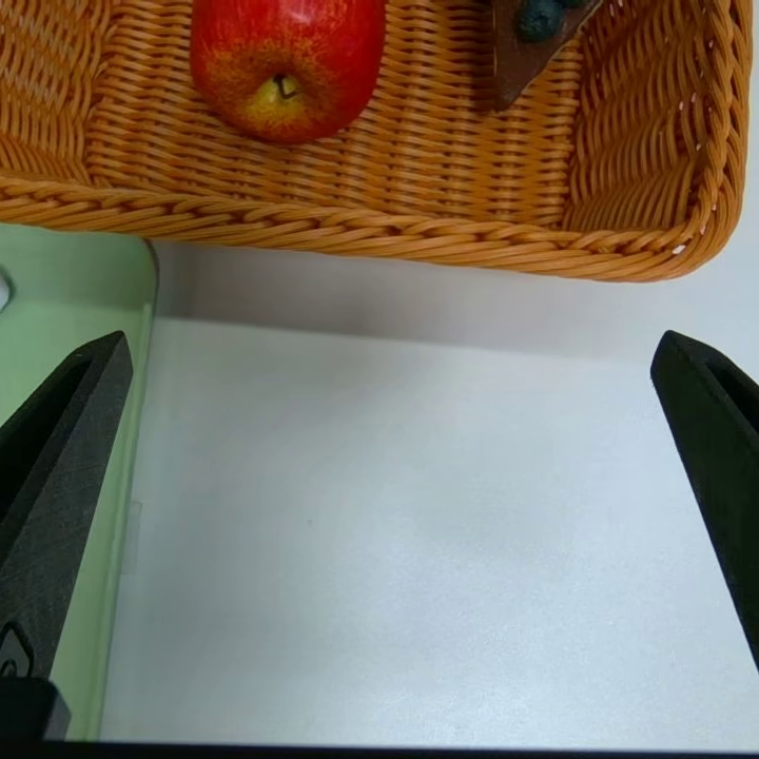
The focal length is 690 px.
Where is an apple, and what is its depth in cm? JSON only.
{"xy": [285, 54], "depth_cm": 24.7}
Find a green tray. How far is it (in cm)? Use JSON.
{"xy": [83, 275], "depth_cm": 31.8}
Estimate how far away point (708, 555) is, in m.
0.290
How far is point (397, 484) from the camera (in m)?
0.298
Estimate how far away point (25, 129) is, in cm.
28.5
